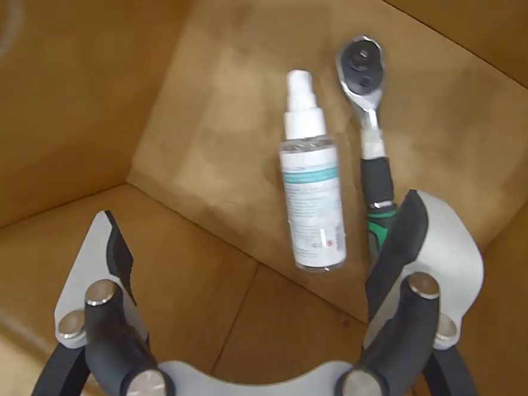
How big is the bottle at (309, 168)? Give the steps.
Physical span ≈ 14.5 cm
Opposite edges: (300, 70), (319, 271)
Apparent span = √((319 - 300)² + (271 - 70)²) = 202 px
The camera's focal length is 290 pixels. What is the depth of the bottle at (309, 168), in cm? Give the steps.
Distance = focal length × physical span / apparent span = 290 × 14.5 / 202 = 20.8 cm
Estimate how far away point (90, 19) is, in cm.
13.4
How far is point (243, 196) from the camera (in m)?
0.250
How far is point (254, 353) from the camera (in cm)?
18.4
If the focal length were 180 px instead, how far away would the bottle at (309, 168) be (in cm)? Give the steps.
Distance = focal length × physical span / apparent span = 180 × 14.5 / 202 = 12.9 cm
